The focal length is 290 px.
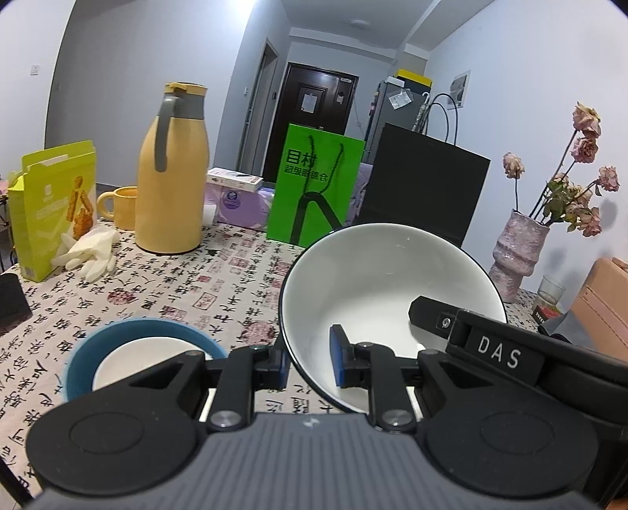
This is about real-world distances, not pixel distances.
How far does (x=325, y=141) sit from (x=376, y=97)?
9.684ft

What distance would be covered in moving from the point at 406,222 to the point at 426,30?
10.860 ft

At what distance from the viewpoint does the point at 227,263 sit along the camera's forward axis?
54.9cm

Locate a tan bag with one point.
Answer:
(599, 302)

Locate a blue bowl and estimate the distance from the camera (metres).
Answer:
[84,353], 0.194 metres

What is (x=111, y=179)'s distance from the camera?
282.1cm

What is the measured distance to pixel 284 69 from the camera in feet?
13.999

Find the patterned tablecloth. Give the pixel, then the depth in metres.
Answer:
(189,287), 0.448 metres

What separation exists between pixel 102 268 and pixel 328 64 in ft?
16.830

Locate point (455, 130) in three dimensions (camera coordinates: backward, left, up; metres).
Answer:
(-2.059, -1.190, 1.085)

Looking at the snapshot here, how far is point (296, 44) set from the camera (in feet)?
13.315

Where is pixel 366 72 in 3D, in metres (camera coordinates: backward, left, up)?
(-4.215, -0.930, 3.226)

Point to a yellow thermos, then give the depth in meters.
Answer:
[172, 172], 0.454 meters

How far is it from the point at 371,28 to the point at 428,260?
14.821 feet

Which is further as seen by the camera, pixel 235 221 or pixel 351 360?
pixel 235 221

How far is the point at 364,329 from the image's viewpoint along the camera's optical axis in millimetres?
168

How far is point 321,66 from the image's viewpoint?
4231 mm

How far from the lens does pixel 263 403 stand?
290 millimetres

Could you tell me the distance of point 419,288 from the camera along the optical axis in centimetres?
17.6

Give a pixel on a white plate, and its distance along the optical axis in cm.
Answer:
(129,361), 21.7 cm

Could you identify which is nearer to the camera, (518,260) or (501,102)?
(518,260)

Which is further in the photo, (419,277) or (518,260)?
(518,260)
